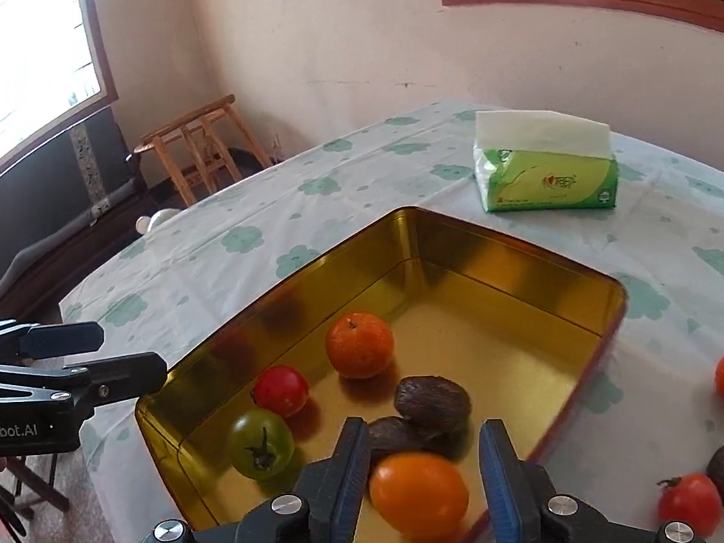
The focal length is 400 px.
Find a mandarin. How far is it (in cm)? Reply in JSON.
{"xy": [358, 344], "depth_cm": 21.9}
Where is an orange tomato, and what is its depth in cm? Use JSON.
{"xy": [418, 493], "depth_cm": 14.5}
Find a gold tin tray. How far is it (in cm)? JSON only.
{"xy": [503, 341], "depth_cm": 24.8}
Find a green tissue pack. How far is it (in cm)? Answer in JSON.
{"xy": [545, 169], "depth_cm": 33.0}
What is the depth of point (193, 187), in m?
1.24
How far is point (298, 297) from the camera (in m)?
0.25
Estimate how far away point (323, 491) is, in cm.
8.4
